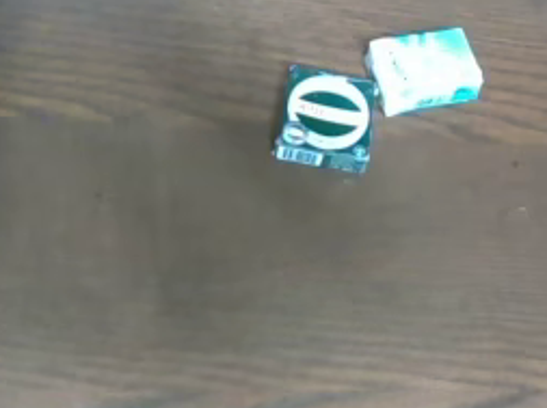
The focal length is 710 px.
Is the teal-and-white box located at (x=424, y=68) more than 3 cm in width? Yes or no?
yes

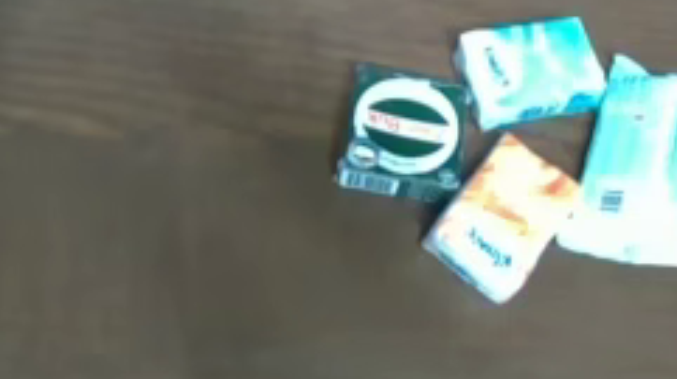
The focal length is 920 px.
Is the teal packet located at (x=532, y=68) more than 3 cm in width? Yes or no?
yes

